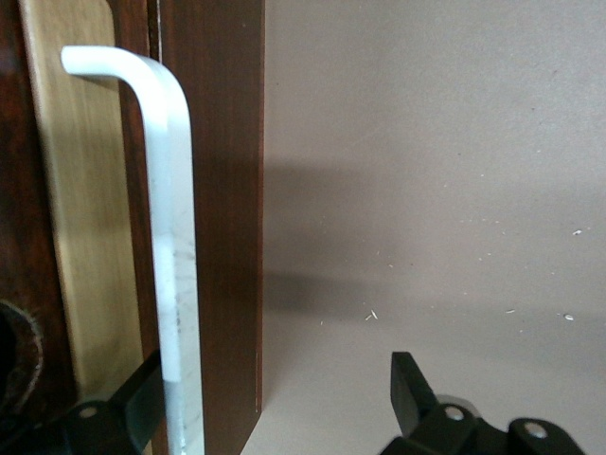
Let me check the distance from the point at (541, 251) to the point at (347, 131). [mm] No need to be exact. Spell it out.
Answer: one hundred forty-three millimetres
For this image, determine the depth of the point at (59, 27). [mm] No need to be exact. Spell it out.
Answer: ninety-eight millimetres
Report the depth value at the point at (347, 131). [mm] No need to be exact. Spell it out.
Answer: two hundred forty millimetres
Which is the closer of the two, the handle at (175, 246) or the point at (541, 251)?
Answer: the handle at (175, 246)
Tell me if the point at (556, 81) is beyond 400 millimetres from the camera. Answer yes or no.
Answer: no
